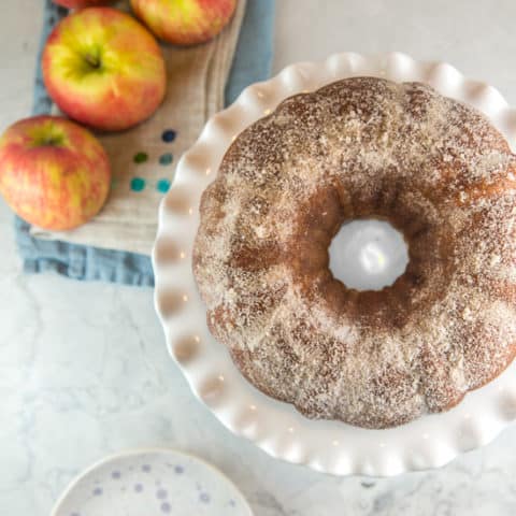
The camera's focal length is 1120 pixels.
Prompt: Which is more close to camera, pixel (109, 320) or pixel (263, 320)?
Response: Pretty sure it's pixel (263, 320).

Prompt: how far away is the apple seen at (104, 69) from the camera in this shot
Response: Depth: 68.5 centimeters.

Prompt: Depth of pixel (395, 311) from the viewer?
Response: Roughly 62.6 centimeters.

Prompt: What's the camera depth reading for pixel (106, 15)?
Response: About 69.4 centimeters from the camera.

